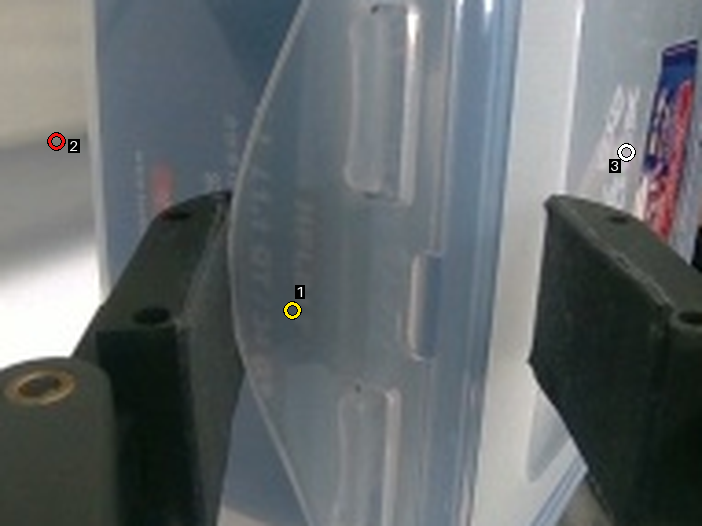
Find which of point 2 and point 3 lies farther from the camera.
point 2
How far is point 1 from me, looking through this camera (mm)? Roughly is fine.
116
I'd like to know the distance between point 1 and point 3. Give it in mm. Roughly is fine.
113
